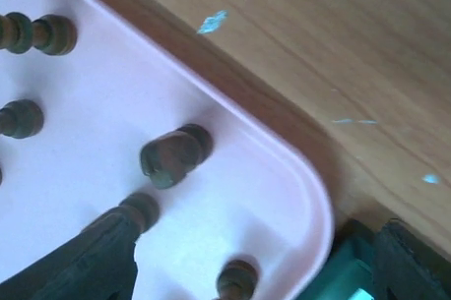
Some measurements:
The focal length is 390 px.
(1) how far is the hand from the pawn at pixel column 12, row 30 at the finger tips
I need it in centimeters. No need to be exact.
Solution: 11
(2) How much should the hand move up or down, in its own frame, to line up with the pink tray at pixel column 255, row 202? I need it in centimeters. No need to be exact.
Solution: down 3
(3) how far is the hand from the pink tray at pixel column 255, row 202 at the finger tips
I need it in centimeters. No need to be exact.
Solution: 6
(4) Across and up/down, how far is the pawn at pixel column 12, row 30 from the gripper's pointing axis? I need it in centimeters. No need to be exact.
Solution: left 9, up 4
